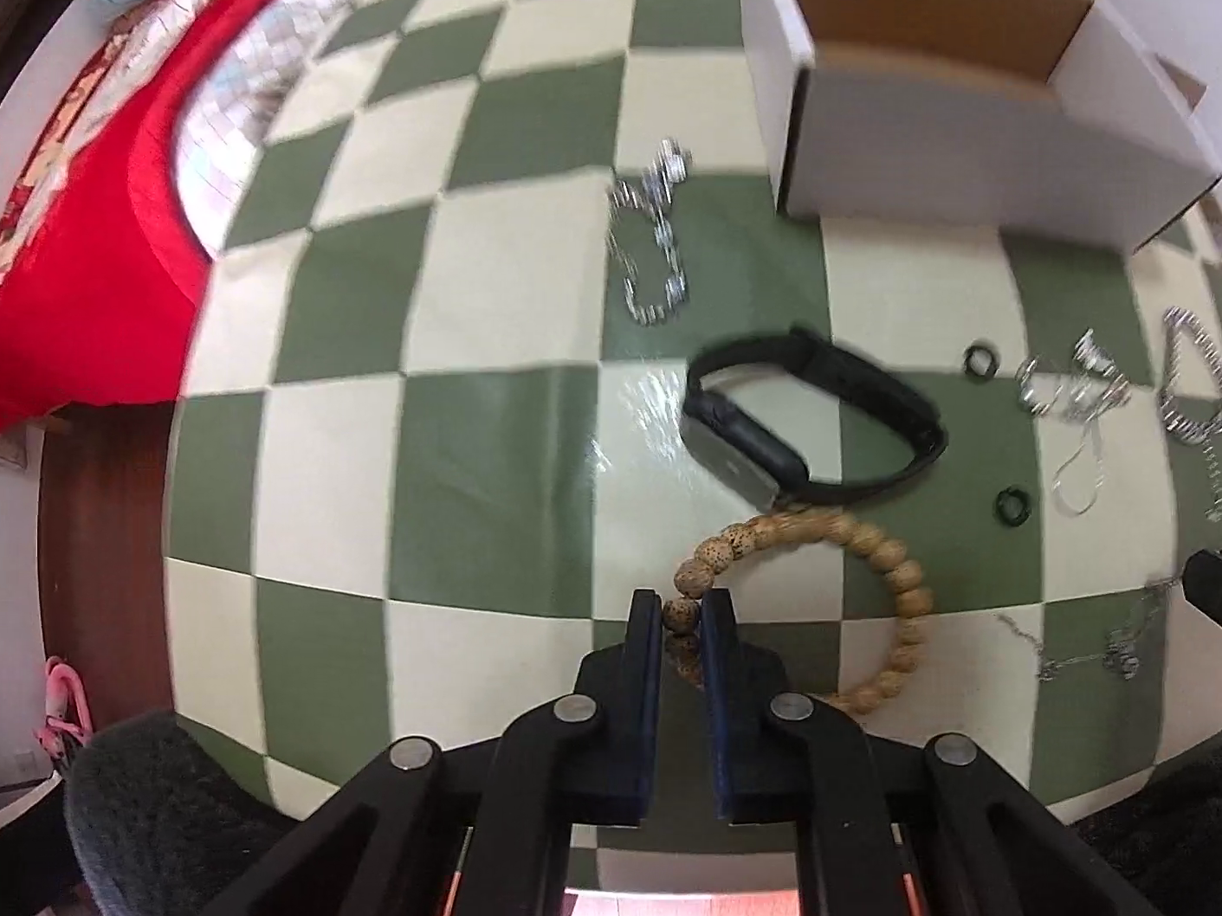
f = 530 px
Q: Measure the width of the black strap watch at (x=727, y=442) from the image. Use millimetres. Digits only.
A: 53
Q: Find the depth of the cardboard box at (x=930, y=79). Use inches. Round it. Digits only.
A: 4
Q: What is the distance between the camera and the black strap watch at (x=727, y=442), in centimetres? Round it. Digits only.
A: 13
